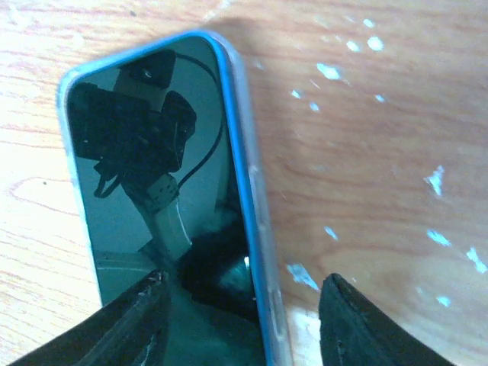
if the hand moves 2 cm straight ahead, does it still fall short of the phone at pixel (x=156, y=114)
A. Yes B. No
A. Yes
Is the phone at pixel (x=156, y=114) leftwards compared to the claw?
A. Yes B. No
A. Yes
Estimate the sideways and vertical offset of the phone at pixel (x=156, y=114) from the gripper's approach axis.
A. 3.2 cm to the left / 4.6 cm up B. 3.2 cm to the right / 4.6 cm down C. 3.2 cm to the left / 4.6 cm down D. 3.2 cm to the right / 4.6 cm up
A. 3.2 cm to the left / 4.6 cm up
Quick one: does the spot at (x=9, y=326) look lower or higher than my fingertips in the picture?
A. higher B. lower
B. lower
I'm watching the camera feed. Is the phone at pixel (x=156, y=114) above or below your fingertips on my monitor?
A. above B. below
A. above
